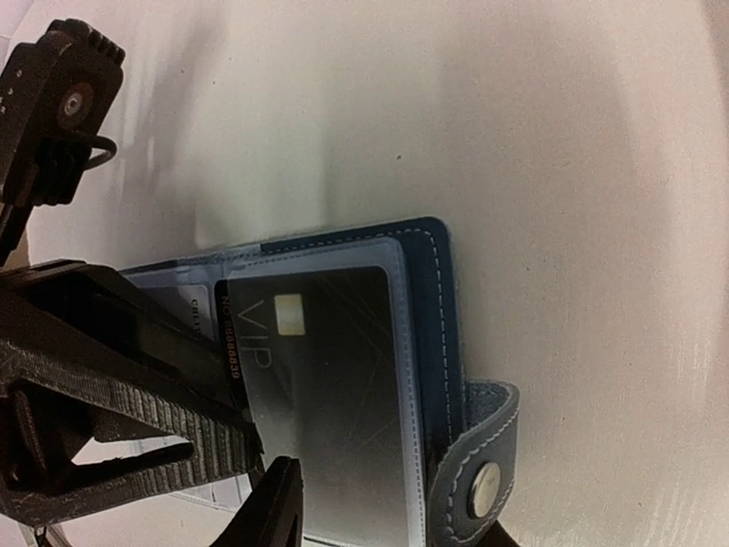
Q1. depth check: pixel (x=44, y=342) beyond pixel (x=64, y=422)? Reply YES or NO.
A1. NO

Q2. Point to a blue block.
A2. blue block not visible

